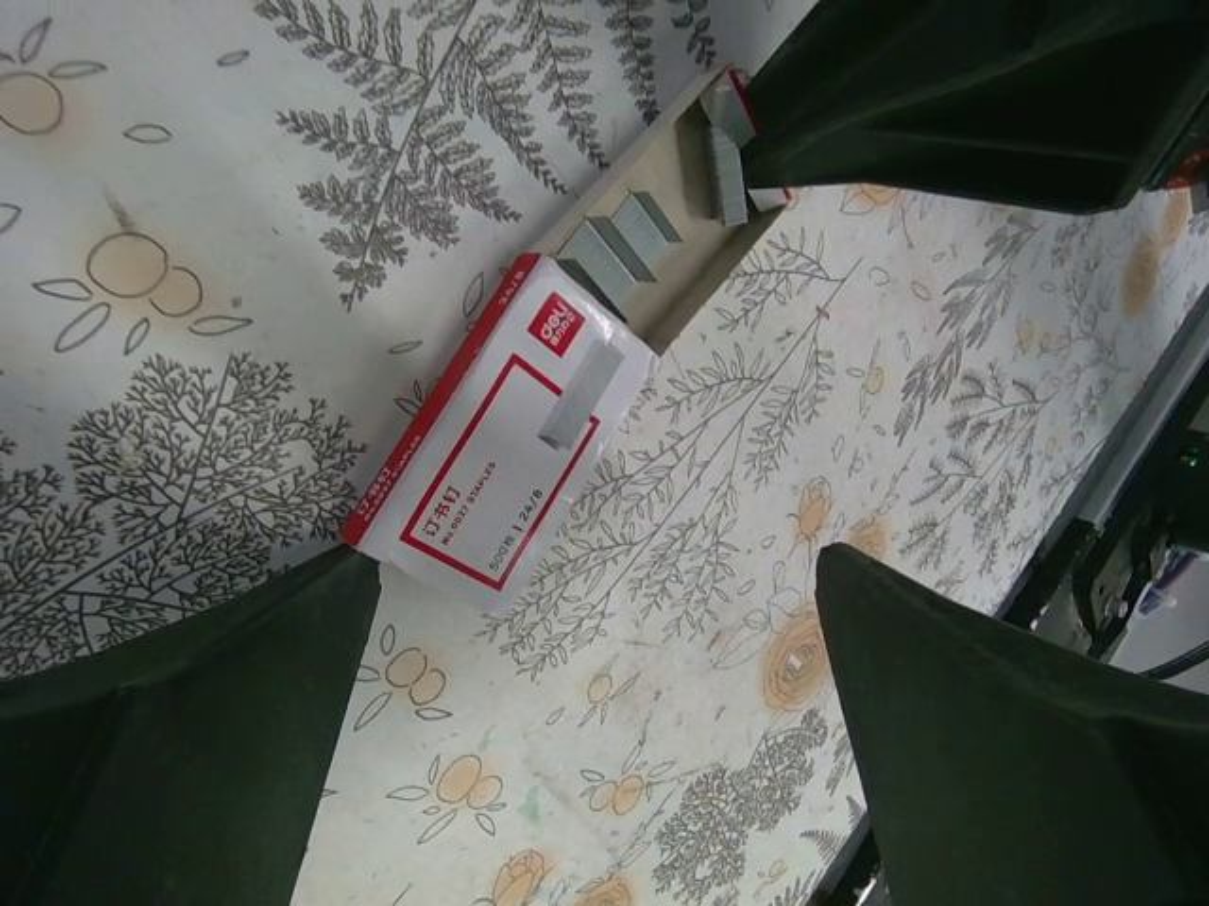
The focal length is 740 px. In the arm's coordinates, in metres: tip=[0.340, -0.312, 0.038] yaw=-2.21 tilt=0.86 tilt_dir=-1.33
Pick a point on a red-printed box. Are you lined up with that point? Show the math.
Red-printed box: pixel (473, 495)
Going straight down, the gripper lands at: (541, 529)
Error right in the picture: about -0.017 m
Error up in the picture: about 0.011 m
Picture right, in the arm's axes = (cos(yaw), sin(yaw)) = (cos(-2.21), sin(-2.21)) = (-0.597, -0.803)
Picture up, in the arm's axes = (-sin(yaw), cos(yaw)) = (0.803, -0.597)
Move = error right * picture right + error up * picture up = -0.017 * (-0.597, -0.803) + 0.011 * (0.803, -0.597) = (0.019, 0.007) m
New position = tip + move = (0.340, -0.312) + (0.019, 0.007) = (0.359, -0.305) m
Distance to move = sqrt(0.019^2 + 0.007^2) = 0.02025 m
Lined up (within 0.02 m)? 0.02025 >= 0.02, so no
